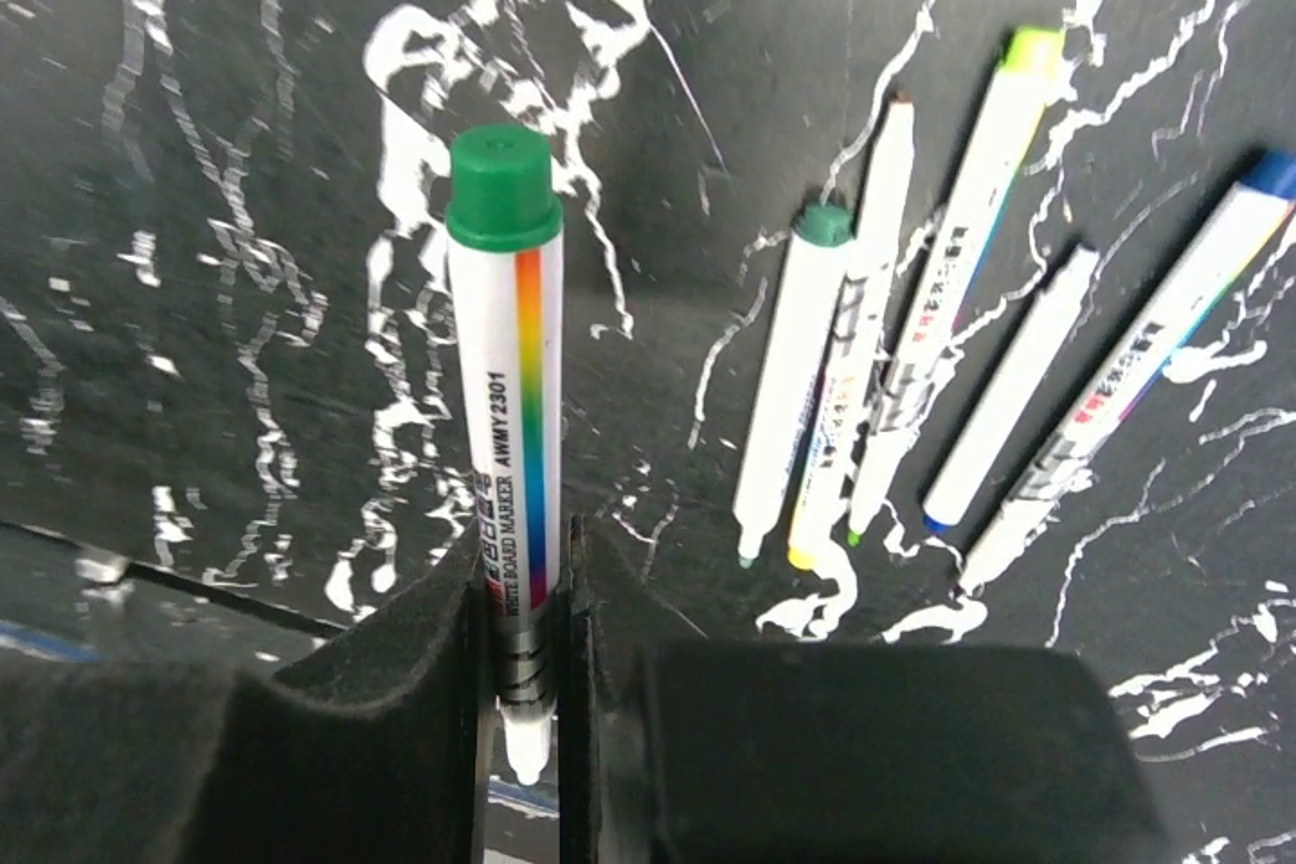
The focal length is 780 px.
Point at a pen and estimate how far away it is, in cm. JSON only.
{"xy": [1251, 211], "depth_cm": 15.7}
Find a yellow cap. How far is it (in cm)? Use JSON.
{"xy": [1034, 54], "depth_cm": 14.9}
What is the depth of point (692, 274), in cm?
19.2
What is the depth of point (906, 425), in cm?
19.8
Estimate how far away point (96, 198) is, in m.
0.204
